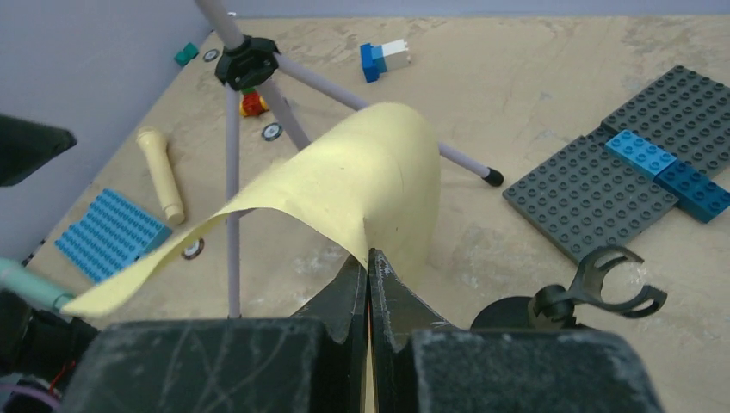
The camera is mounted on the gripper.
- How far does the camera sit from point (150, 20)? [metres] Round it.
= 0.82
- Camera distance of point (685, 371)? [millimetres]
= 336
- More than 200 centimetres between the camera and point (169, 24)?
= no
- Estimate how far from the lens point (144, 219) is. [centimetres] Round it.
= 60
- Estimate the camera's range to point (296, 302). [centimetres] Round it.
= 48
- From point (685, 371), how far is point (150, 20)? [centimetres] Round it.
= 108
